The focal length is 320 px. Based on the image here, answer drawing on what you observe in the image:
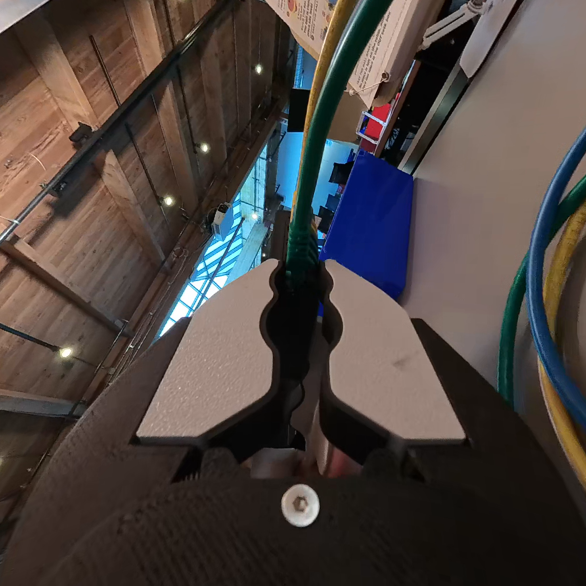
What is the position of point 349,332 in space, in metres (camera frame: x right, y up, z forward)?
(0.016, -0.011, 0.089)

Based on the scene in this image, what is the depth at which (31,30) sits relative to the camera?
2.295 meters

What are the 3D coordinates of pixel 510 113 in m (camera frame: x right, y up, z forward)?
(0.179, 0.148, 0.253)

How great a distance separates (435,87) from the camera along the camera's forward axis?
5.524 feet

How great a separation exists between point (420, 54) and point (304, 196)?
31.75 inches

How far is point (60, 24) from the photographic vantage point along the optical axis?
2628 mm

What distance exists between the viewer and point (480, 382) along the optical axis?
0.245 feet

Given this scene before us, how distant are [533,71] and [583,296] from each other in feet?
0.709

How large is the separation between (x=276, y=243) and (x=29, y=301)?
4303 millimetres

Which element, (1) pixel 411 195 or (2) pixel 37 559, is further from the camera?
(1) pixel 411 195

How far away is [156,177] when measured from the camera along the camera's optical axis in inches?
187.42

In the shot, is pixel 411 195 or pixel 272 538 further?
pixel 411 195

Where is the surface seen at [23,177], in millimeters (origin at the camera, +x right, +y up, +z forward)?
(-2360, 1029, 2852)

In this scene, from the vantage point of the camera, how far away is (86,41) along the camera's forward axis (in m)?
2.898

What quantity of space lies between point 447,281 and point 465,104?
0.275 m

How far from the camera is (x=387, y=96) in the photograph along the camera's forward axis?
17.78 inches

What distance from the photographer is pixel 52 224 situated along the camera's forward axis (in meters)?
3.344

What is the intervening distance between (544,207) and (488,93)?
0.267 metres

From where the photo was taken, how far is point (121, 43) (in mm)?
3289

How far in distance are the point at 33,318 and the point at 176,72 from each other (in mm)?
3530
